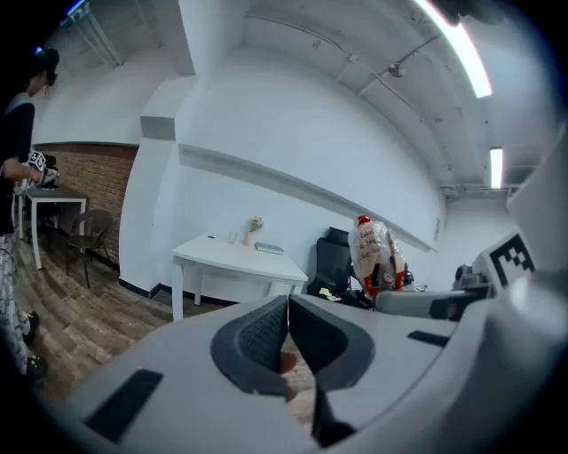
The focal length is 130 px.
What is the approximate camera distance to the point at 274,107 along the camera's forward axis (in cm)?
105.4

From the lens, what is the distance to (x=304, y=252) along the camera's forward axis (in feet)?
4.789

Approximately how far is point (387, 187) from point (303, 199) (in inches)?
49.37

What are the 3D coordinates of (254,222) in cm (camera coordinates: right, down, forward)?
(-27.1, -4.4, 117.2)

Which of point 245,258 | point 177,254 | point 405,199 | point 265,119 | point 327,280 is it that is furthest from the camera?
point 405,199

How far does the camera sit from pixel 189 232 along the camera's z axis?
1137 millimetres

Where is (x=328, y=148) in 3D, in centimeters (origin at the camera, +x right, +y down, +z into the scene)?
(46.1, -82.3, 124.4)

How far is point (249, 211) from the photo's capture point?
1268 millimetres

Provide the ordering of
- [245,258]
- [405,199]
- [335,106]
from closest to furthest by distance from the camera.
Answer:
[245,258], [335,106], [405,199]

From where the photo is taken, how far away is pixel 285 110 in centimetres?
108.3

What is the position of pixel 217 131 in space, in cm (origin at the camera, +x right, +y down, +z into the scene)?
(-58.9, -84.4, 96.1)

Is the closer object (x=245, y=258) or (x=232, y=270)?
(x=232, y=270)

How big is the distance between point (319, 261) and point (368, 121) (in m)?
1.982

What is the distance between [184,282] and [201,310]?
340 millimetres

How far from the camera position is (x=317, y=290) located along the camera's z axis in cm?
106.7

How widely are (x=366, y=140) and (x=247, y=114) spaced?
143.5 cm

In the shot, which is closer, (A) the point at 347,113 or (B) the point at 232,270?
(B) the point at 232,270

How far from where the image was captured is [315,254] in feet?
4.910

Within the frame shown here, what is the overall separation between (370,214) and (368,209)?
150 millimetres

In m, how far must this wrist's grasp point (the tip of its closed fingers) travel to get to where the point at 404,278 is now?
0.132

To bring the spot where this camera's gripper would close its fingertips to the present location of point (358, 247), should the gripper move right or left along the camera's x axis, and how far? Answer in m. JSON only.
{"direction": "right", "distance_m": 0.093}

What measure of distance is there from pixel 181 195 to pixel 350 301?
2.016 metres

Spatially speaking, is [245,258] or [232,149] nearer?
[245,258]

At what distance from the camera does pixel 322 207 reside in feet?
4.788

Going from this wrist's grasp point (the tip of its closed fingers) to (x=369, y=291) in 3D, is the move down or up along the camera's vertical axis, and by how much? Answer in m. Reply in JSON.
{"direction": "down", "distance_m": 0.027}

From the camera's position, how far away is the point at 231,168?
1.178m

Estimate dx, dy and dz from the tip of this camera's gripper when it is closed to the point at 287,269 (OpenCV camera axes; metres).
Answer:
(0.008, 0.230, 0.763)
